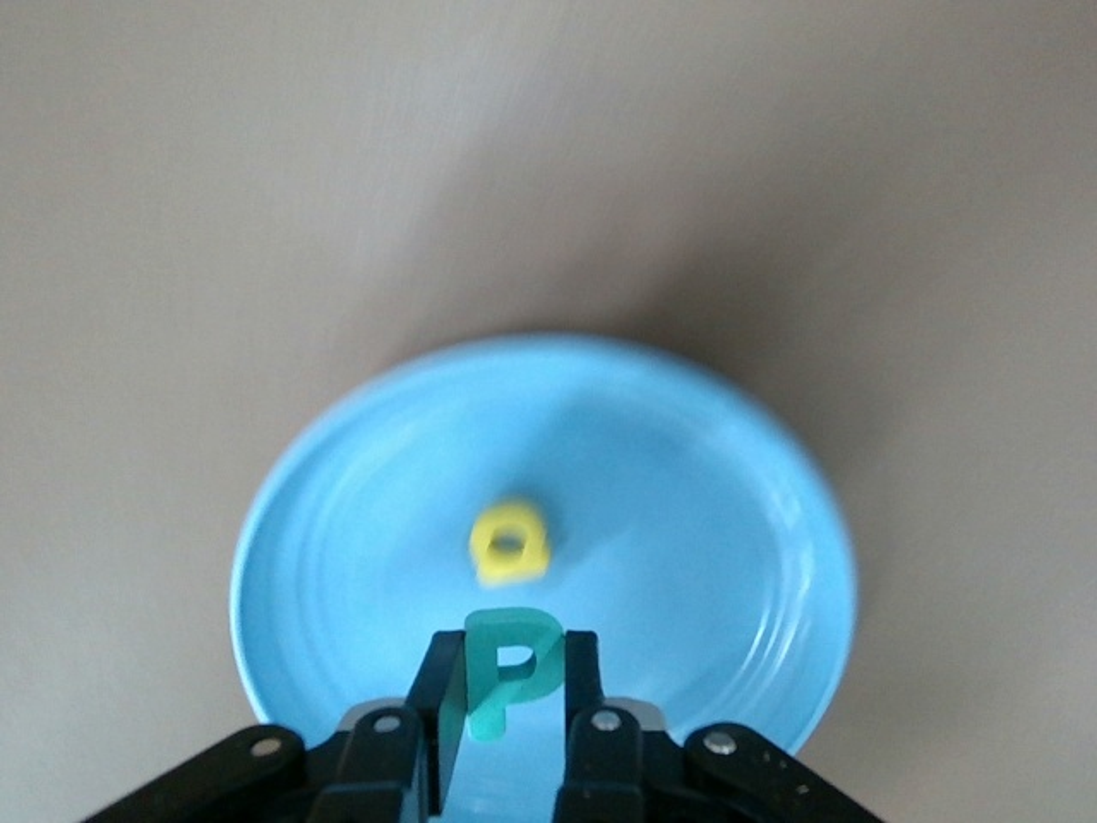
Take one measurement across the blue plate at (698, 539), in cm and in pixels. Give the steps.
True size: about 18.5 cm
Edge pixels: (241, 537), (849, 545)
Size in the image = sqrt((849 - 241)^2 + (545 - 537)^2) = 608 px
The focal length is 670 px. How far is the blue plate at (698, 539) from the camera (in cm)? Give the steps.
Depth = focal length * true size / size in the image = 670 * 18.5 / 608 = 20.4 cm
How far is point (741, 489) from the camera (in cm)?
21.1
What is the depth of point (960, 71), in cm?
18.4
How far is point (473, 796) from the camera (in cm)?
24.7
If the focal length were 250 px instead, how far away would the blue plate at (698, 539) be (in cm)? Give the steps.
Depth = focal length * true size / size in the image = 250 * 18.5 / 608 = 7.6 cm
